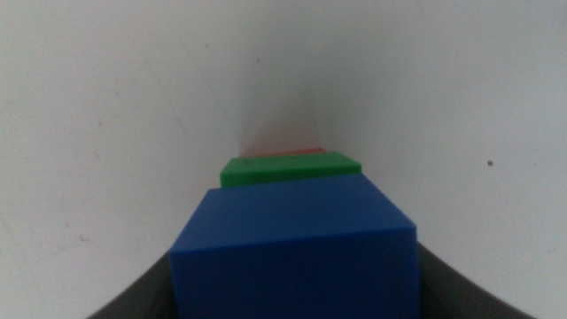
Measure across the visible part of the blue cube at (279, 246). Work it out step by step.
Real size ≈ 5.9 cm
Edges: (173, 246), (416, 246)
Size in pixels = 416 - 173 = 243 px
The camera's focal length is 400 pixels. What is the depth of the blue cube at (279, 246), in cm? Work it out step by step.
Distance = focal length · real size / size in pixels = 400 · 5.9 / 243 = 9.7 cm
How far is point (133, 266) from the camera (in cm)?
24.4
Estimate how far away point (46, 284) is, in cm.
24.6
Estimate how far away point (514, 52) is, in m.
0.230
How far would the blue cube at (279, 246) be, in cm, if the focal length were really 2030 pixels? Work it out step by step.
Distance = focal length · real size / size in pixels = 2030 · 5.9 / 243 = 49.3 cm
